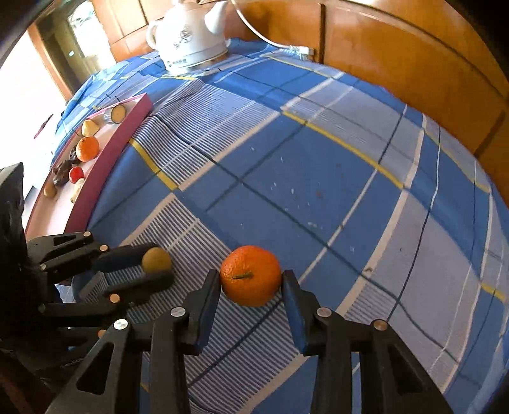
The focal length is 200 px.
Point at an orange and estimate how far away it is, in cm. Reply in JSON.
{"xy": [251, 270], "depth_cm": 10.9}
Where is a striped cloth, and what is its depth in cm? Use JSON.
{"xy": [271, 150], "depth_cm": 19.0}
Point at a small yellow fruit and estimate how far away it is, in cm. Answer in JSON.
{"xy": [156, 259], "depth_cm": 13.5}
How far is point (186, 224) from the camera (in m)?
0.16
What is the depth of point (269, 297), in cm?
11.1
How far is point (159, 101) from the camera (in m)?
0.26
